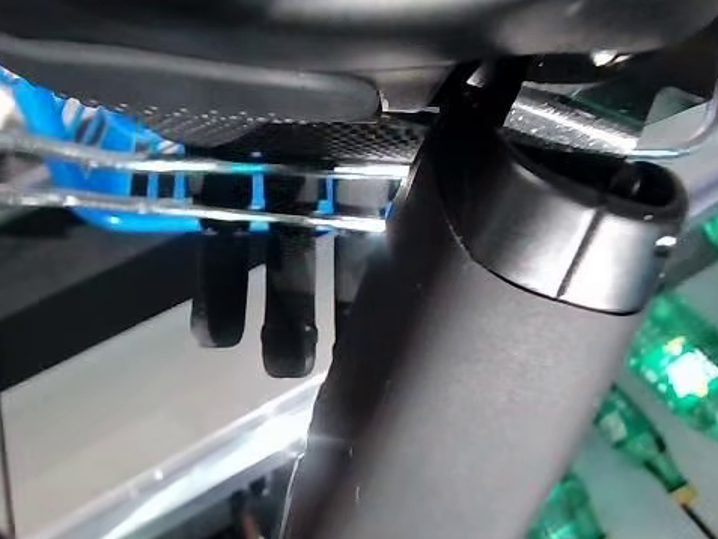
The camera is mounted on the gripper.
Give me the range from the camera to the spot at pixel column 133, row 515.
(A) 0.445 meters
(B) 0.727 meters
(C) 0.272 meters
A
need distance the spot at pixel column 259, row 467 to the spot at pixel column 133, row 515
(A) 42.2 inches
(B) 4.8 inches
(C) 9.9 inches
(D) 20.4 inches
B
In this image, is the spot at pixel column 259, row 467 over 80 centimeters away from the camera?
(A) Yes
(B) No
B
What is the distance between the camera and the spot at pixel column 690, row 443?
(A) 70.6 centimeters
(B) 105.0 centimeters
A
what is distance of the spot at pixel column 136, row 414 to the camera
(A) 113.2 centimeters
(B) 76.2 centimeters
B
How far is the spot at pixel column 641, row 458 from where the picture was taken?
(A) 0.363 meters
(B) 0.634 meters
B
